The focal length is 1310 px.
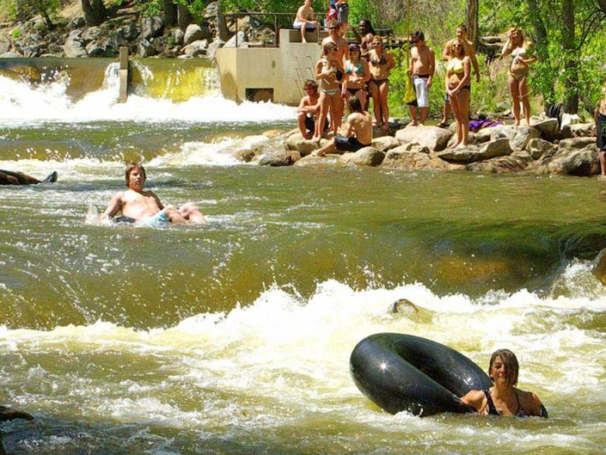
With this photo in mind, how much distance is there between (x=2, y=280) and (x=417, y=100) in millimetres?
12411

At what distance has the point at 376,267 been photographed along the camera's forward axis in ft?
43.4

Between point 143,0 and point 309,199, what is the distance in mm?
30004

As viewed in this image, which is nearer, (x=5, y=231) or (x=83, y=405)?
(x=83, y=405)

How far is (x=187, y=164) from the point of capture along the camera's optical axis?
2204 cm

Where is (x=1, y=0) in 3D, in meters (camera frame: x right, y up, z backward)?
(-10.65, 8.03, -47.94)

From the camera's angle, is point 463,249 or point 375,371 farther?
point 463,249

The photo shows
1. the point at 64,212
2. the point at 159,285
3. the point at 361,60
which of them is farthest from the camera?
the point at 361,60

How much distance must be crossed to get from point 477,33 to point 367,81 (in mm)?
7726

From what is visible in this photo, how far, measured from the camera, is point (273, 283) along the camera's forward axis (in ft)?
41.9

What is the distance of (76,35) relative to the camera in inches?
1802

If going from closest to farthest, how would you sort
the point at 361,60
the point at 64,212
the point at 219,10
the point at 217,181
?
the point at 64,212 < the point at 217,181 < the point at 361,60 < the point at 219,10

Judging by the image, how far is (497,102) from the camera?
27247 mm

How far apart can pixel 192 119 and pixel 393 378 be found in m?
19.6

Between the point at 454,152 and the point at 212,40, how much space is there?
21.0m

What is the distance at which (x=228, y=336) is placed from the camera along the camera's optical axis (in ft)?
37.2

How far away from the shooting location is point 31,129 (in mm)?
25445

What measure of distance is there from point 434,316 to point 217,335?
77.0 inches

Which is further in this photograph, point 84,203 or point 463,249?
point 84,203

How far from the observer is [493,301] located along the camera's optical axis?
41.5ft

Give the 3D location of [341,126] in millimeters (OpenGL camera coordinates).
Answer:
(673, 1744, -22719)

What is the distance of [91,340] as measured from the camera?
11.2 meters

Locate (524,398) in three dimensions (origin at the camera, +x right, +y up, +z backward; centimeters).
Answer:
(143, -110, -834)
